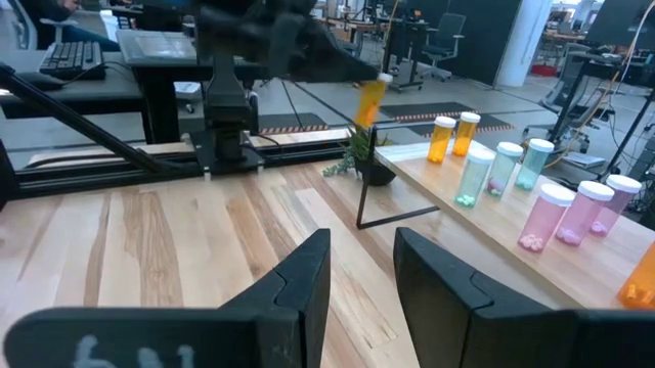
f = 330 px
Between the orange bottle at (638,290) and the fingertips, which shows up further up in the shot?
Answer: The fingertips
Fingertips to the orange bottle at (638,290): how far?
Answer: About 27.7 centimetres
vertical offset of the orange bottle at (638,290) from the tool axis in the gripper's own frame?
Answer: 11.0 centimetres down
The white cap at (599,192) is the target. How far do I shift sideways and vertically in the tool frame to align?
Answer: 23.3 centimetres right, 5.5 centimetres down
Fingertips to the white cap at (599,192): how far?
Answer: About 30.0 centimetres
